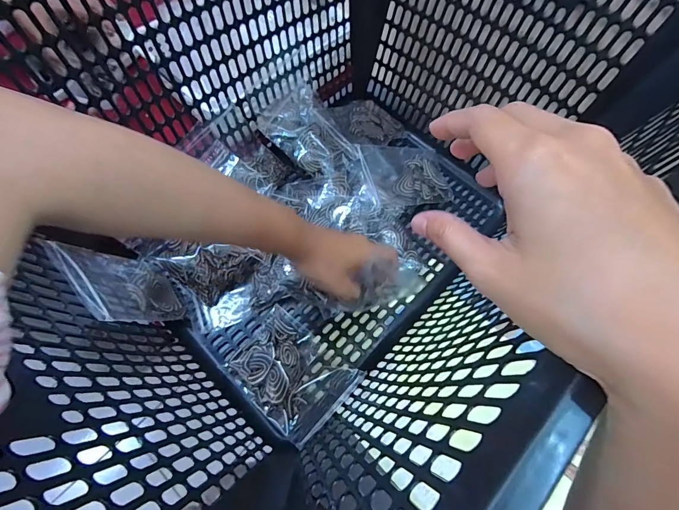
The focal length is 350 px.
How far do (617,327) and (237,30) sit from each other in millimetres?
439

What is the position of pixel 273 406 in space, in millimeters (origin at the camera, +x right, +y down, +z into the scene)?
(-71, 163, 380)

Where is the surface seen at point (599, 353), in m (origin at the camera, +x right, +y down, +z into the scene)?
(0.077, 0.029, 0.104)

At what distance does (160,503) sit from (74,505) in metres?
0.05

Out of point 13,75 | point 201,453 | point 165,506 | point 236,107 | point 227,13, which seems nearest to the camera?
point 165,506

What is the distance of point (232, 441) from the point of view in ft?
0.98

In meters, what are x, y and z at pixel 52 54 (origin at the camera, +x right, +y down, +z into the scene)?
(-0.232, -0.162, 0.286)

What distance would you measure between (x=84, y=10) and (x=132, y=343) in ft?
0.91

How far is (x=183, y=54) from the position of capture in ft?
1.20

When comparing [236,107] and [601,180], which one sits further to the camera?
[236,107]

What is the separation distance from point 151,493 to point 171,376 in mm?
158

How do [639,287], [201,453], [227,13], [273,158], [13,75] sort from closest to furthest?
[639,287]
[201,453]
[13,75]
[227,13]
[273,158]

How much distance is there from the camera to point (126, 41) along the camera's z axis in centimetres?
31.9

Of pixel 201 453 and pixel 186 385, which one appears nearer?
pixel 201 453

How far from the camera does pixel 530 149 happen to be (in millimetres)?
121

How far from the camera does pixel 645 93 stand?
0.34m

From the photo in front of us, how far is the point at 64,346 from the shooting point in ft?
0.76

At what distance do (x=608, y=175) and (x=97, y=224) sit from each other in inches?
8.10

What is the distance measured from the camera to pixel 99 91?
0.33 m

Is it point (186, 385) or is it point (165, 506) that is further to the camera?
point (186, 385)

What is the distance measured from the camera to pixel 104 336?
11.11 inches

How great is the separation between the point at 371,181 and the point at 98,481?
1.324 ft

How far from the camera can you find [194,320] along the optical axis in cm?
42.0
